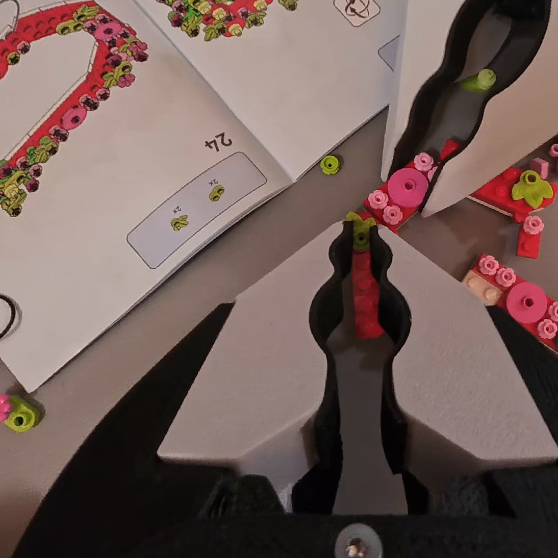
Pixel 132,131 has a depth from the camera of 17.5 centimeters.
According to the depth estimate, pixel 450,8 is 11.6 centimeters from the camera.
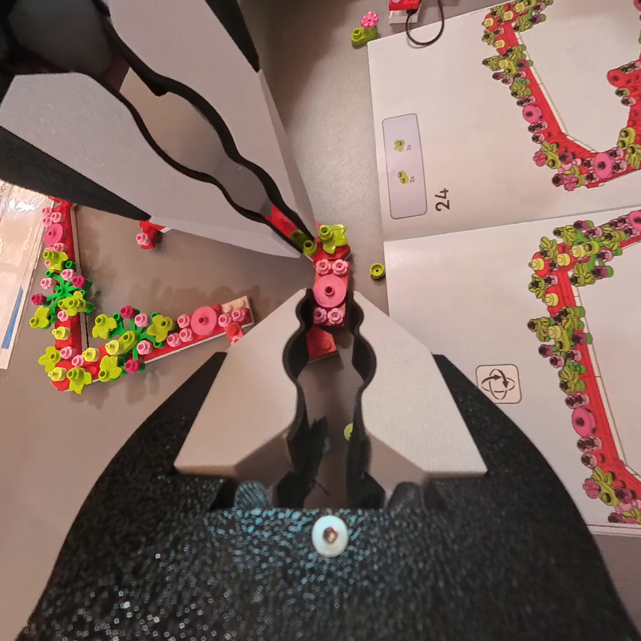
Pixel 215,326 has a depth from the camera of 16.3 centimeters.
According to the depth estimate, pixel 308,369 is 15.4 centimeters from the camera.
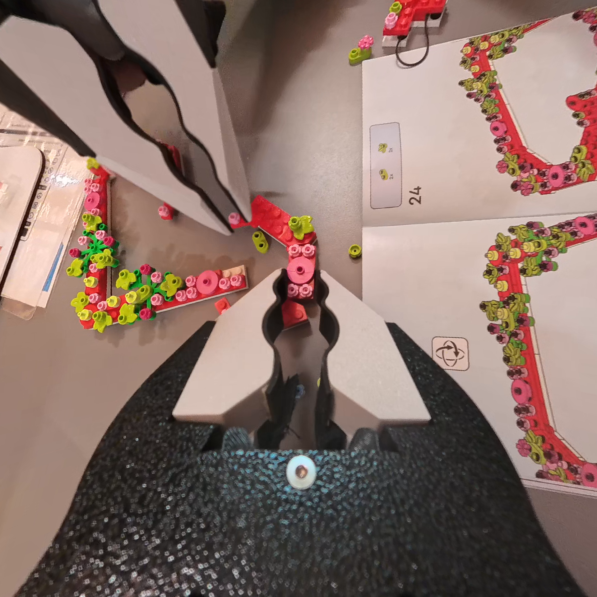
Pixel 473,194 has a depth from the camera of 13.8 centimeters.
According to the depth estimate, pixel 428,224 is 14.2 centimeters from the camera.
